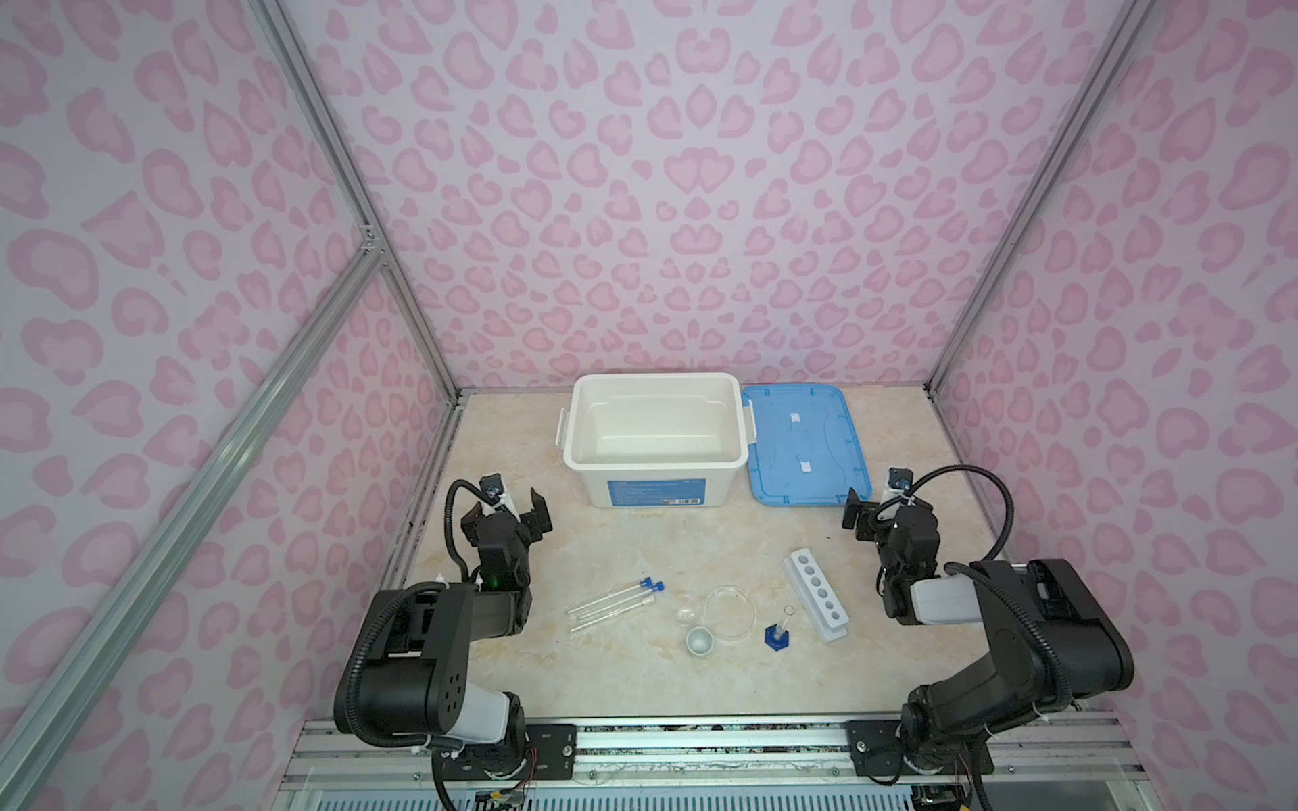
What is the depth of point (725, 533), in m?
0.987
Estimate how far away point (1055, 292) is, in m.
0.884
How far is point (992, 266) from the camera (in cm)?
100.5
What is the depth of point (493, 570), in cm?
71.2
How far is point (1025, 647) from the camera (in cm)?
45.6
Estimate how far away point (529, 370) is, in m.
1.224
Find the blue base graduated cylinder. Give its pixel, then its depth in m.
(777, 637), 0.850 m
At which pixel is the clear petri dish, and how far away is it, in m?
(730, 611), 0.888 m
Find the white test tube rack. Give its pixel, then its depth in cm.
(824, 612), 83.9 cm
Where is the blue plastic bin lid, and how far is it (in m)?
(805, 432), 1.136 m
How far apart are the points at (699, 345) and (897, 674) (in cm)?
75.1
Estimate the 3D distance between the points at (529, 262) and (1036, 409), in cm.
101.8
